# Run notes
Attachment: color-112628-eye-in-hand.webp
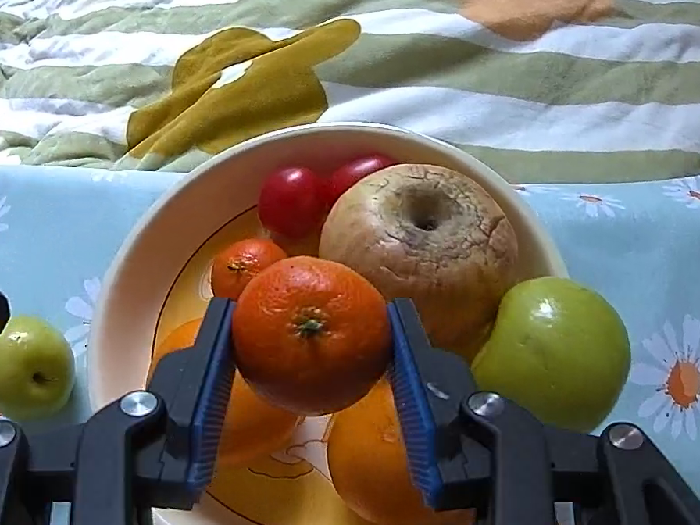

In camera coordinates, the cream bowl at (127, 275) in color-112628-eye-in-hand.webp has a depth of eight inches.
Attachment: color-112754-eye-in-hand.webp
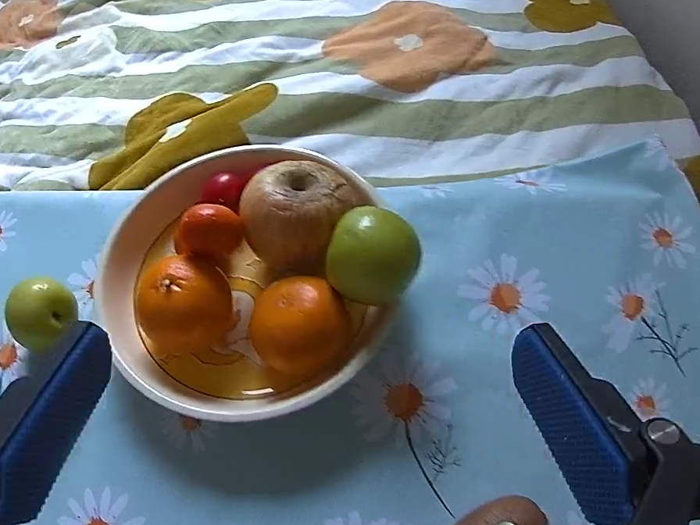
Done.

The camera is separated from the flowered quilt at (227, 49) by thirty-three inches.
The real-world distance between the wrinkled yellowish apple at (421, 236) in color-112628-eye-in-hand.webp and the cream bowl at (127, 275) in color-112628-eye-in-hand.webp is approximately five inches.
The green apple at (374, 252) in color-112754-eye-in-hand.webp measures two inches across.
